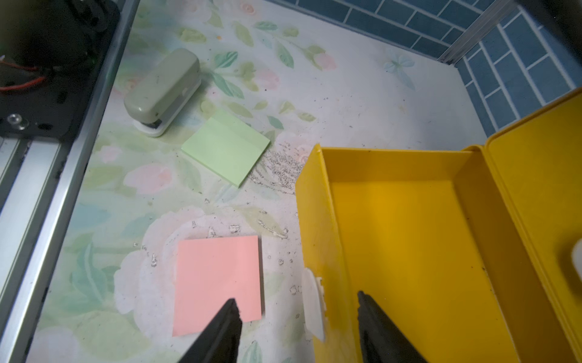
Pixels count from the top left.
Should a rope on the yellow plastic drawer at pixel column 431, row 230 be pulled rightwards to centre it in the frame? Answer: no
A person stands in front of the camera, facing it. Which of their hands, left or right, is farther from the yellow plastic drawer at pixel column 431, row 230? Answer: right
